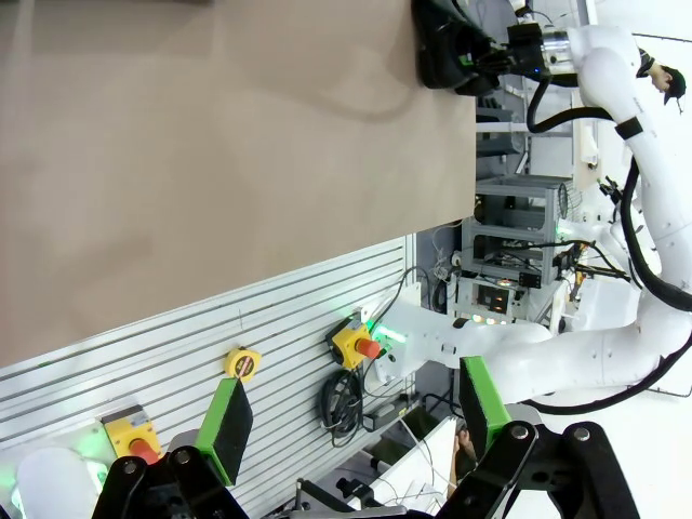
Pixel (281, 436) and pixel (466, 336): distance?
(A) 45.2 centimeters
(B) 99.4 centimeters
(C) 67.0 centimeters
(A)
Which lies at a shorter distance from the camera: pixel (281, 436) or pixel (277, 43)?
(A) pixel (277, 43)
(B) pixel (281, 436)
(A)
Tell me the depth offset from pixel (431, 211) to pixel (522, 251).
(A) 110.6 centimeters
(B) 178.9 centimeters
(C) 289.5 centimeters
(B)
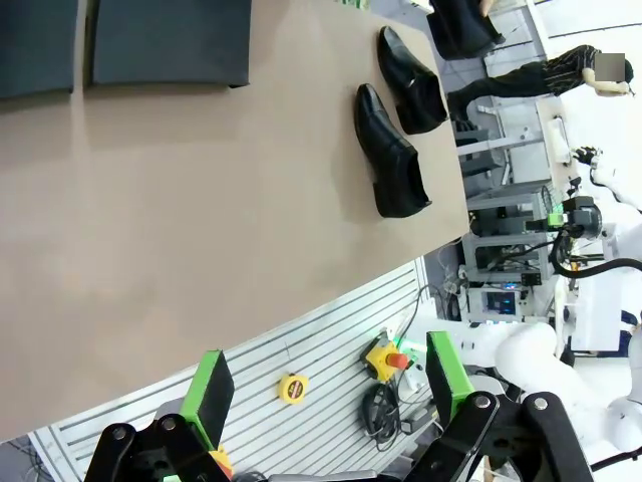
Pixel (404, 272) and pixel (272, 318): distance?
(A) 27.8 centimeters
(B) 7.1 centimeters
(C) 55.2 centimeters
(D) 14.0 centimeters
(C)
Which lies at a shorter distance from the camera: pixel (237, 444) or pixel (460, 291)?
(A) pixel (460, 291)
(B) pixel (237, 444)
(B)
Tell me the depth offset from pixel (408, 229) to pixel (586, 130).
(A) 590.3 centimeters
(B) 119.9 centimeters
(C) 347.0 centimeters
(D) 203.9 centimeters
(D)
